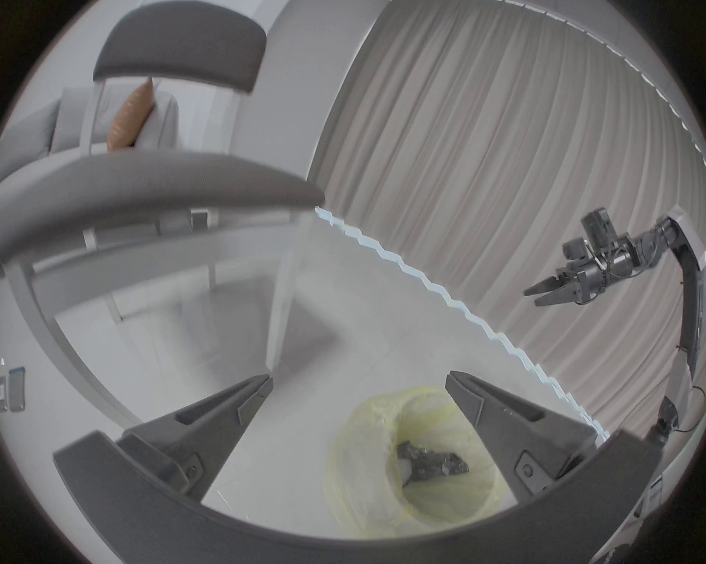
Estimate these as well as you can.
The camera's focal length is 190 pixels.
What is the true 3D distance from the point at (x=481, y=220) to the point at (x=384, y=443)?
approximately 137.5cm
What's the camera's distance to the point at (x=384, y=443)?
approximately 19.7cm
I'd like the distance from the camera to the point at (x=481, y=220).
approximately 110.2cm
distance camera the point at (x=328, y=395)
approximately 46.0cm
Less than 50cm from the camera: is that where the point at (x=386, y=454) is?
yes
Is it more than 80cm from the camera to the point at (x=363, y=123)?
yes
